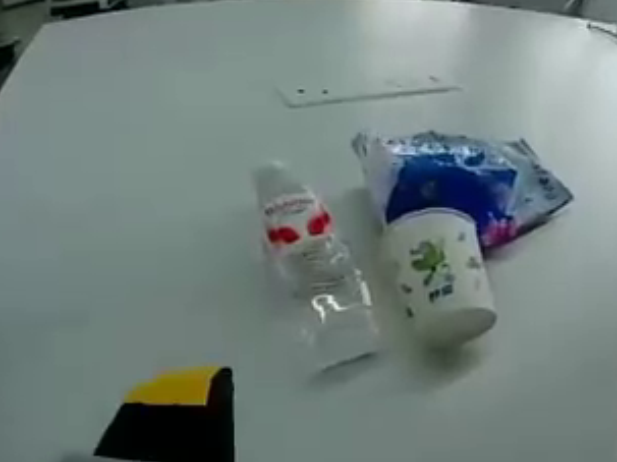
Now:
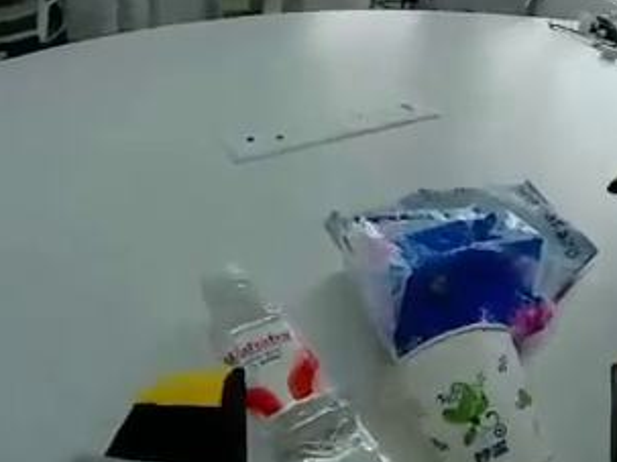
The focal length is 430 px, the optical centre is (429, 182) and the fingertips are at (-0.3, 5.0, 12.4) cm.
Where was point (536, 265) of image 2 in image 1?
[510, 192]
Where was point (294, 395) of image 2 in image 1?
[310, 233]
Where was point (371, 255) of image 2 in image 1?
[381, 159]
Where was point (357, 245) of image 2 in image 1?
[372, 152]
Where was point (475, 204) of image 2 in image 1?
[471, 146]
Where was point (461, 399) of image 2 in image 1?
[425, 253]
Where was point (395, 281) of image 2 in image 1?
[392, 172]
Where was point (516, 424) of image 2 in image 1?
[463, 277]
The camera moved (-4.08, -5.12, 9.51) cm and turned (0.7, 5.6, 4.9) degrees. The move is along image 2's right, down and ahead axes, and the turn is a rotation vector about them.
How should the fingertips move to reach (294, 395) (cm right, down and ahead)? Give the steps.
In image 1: (310, 233)
Lens distortion: too large to triangulate
Depth ≈ 16.9 cm
Right of the camera ≈ -6.1 cm
Down from the camera ≈ 9.6 cm
Offset = (right, down, depth) - fingertips = (-6.1, 9.6, 16.9) - (-0.3, 5.0, 12.4) = (-5.8, 4.6, 4.5) cm
Between the fingers? no
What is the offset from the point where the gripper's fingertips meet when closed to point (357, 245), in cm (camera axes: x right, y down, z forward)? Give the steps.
In image 1: (372, 152)
Lens distortion: small
With the camera's turn undone = (372, 152) rotated by (-0.7, -5.6, -4.9) degrees = (326, 164)
Shift in y = 164 - 245 = -81 px
Pixels from centre = 164 - 182 = -18 px
Depth = (focal length * move down - pixels from centre * move ahead) / shift = (430 * (-5.12) - (-18) * 9.51) / (-81) = (-2201.6 - (-171.18)) / (-81) = -2030.42 / (-81) = 25.1 cm
Right of the camera = (x - centre x) * depth / focal length = (357 - 429) * 25.1 / 430 = -4.2 cm
Down from the camera = (y - centre y) * depth / focal length = (245 - 182) * 25.1 / 430 = 3.7 cm
Offset = (right, down, depth) - fingertips = (-4.2, 3.7, 25.1) - (-0.3, 5.0, 12.4) = (-3.9, -1.3, 12.7) cm
Between the fingers? no
